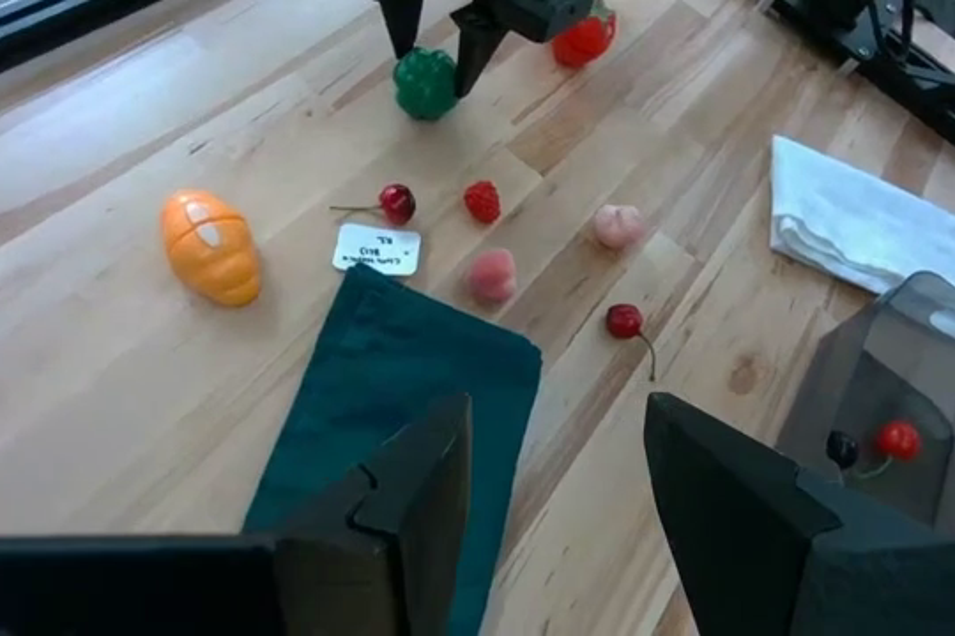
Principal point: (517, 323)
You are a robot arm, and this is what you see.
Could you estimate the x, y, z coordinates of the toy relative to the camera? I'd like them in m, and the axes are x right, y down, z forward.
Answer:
(-0.060, -0.159, 0.378)
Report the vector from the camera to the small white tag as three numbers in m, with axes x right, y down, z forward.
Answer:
(-0.084, -0.044, 0.355)
